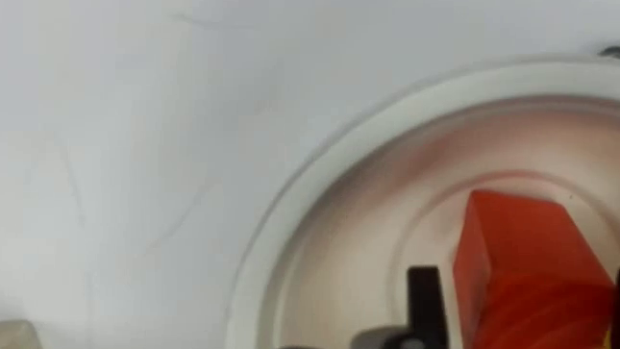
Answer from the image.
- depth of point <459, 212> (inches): 8.2
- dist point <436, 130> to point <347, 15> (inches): 2.2
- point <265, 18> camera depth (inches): 8.2
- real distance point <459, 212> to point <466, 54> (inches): 1.8
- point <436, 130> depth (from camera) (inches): 6.5
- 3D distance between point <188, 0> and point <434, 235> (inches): 3.8
